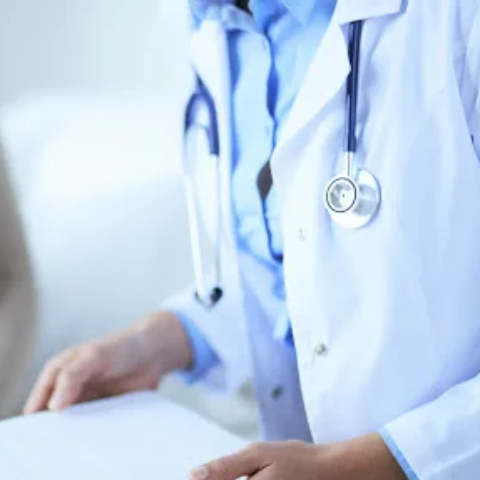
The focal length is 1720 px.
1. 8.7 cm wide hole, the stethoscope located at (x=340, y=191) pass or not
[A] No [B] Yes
A
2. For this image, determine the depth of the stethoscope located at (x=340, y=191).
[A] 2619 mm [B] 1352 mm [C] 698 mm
B
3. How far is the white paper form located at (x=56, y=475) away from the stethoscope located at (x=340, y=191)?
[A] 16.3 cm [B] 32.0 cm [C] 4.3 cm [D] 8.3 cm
B
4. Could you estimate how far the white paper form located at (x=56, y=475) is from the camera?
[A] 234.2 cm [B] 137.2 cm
B
